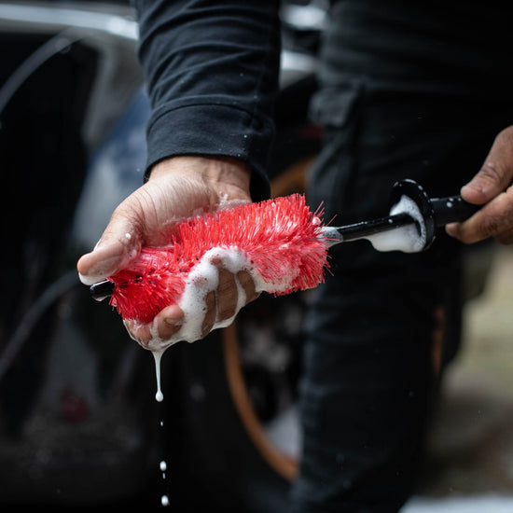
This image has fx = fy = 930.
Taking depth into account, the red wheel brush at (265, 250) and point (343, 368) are 35.9 centimeters apart.
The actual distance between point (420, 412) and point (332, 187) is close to 25.6 centimeters.
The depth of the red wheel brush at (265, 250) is 68.6 centimeters.
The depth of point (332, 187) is 97.7 centimeters.
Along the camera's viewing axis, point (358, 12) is 95.4 centimeters out.
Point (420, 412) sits 98.7 centimeters from the camera.
